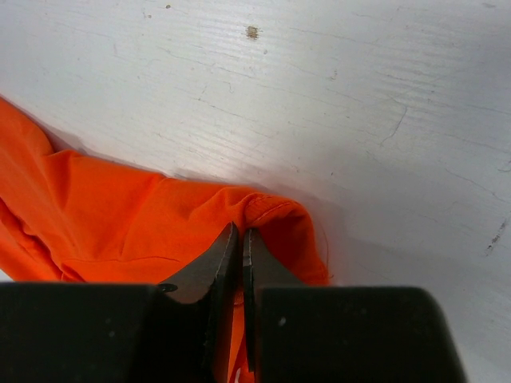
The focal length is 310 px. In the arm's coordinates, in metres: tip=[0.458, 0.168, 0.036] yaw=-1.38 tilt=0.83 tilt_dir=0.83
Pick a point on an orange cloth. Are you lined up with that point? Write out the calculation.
Orange cloth: at (120, 207)
Spot straight below the gripper: (263, 220)
Error right in the picture ≈ -0.104 m
Error up in the picture ≈ -0.007 m, ignoring height (the point only appears above the landing spot because of the viewpoint)
Picture right, in the arm's axes = (cos(yaw), sin(yaw)) = (cos(-1.38), sin(-1.38)) = (0.190, -0.982)
Picture up, in the arm's axes = (-sin(yaw), cos(yaw)) = (0.982, 0.190)
Move = error right × picture right + error up × picture up = -0.104 × (0.190, -0.982) + (-0.007) × (0.982, 0.190) = (-0.027, 0.101) m
Goal = tip + move = (0.458, 0.168) + (-0.027, 0.101) = (0.431, 0.269) m
Length of the move = √((-0.027)² + 0.101²) = 0.105 m
Lined up (within 0.02 m)? 0.105 ≥ 0.02, so no
